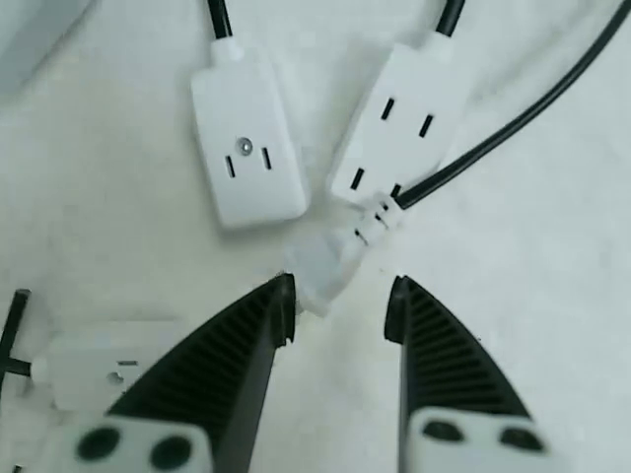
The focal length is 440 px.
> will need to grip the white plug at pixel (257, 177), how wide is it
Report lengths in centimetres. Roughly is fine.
about 3 cm
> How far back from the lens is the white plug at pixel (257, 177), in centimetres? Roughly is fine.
about 14 cm
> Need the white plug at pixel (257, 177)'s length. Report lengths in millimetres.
about 60 mm
